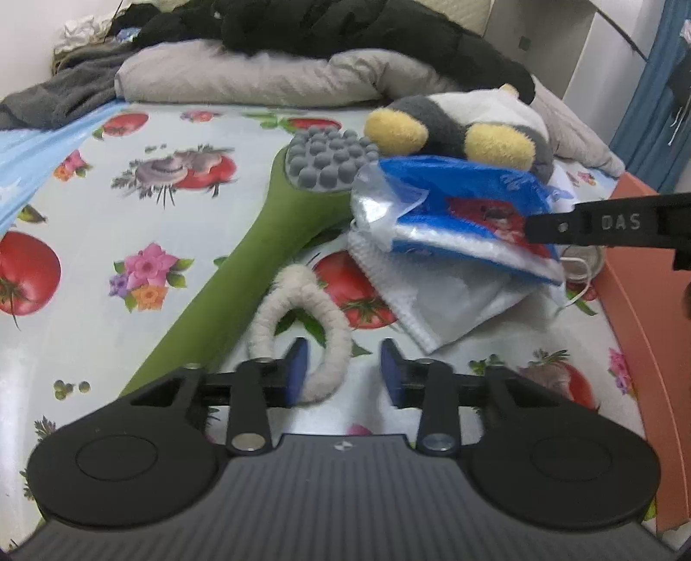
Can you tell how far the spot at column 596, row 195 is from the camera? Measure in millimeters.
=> 490 millimetres
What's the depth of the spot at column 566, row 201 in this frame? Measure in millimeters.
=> 293 millimetres
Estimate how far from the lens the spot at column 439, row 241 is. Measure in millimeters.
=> 180 millimetres
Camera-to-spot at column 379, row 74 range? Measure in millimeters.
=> 416 millimetres
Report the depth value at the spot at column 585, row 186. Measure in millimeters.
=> 505 millimetres
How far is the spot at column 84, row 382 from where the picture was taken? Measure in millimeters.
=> 127 millimetres
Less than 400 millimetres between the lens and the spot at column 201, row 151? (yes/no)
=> Yes
